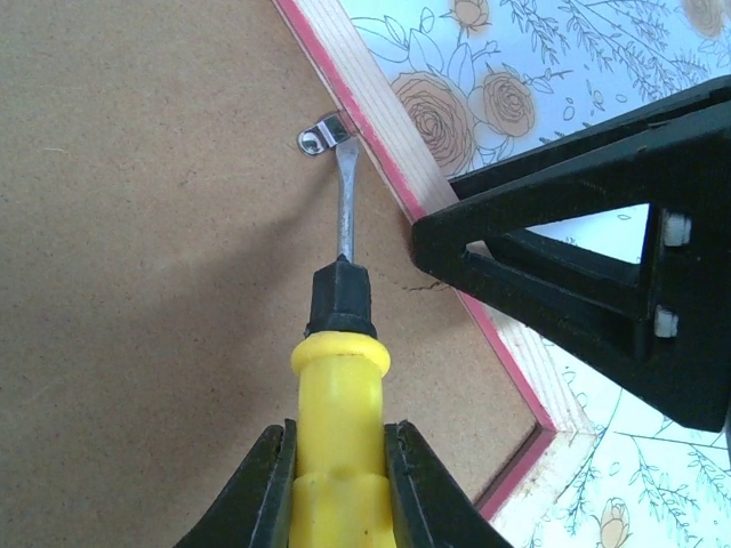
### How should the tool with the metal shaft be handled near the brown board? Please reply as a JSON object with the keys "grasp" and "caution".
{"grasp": "Hold it firmly by the handle", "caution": "Keep the tip from slipping and scratching the board"}

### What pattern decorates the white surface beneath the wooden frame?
It bears a floral pattern of peach-coloured roses with thinly outlined leaves and stems.

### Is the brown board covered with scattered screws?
No, it is not.

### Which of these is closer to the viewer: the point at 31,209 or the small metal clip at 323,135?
point at 31,209

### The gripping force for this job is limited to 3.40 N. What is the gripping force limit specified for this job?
3.40 N

